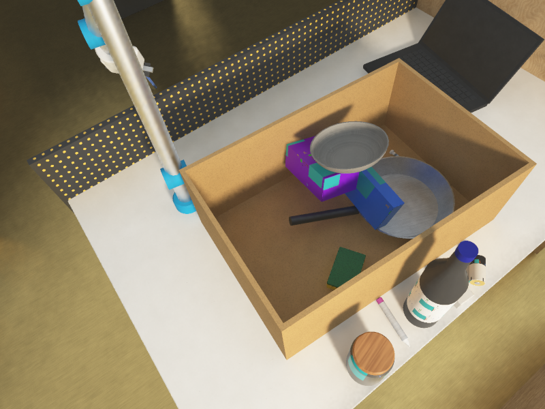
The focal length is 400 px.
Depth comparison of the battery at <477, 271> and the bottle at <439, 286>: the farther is the battery.
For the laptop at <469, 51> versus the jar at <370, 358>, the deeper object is the laptop.
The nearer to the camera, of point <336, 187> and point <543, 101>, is point <336, 187>.
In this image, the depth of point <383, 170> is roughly 1059 mm.
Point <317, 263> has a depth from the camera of 950 mm.
